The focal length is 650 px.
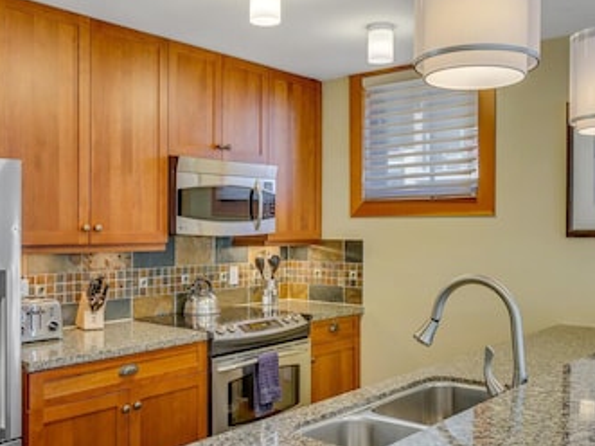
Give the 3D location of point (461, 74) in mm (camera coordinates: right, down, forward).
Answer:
(338, -306, 1342)

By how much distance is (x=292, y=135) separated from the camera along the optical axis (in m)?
3.94

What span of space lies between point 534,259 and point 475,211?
41cm

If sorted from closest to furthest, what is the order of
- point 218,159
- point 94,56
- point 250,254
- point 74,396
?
point 74,396
point 94,56
point 218,159
point 250,254

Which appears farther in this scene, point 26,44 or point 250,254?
point 250,254

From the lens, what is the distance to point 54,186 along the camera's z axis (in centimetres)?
277

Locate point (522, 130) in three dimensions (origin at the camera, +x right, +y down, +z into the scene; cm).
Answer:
(114, -47, 328)

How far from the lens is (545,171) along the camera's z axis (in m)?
3.20

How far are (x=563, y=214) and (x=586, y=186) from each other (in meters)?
0.18

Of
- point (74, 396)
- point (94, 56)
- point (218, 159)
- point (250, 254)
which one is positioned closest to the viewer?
point (74, 396)

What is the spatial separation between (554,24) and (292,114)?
1.58 m

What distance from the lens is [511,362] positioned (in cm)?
224

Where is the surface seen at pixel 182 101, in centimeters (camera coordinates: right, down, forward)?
(-58, -61, 331)

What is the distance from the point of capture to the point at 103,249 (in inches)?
118

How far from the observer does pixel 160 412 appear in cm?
273

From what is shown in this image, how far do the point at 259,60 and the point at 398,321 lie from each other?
1696 millimetres

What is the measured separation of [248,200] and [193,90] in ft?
2.10

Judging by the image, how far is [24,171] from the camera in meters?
2.67

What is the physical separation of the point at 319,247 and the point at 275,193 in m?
0.59

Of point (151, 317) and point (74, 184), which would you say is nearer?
point (74, 184)

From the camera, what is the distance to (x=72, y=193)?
2.83 metres

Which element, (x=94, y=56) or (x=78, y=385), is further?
(x=94, y=56)

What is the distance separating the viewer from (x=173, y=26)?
3033mm
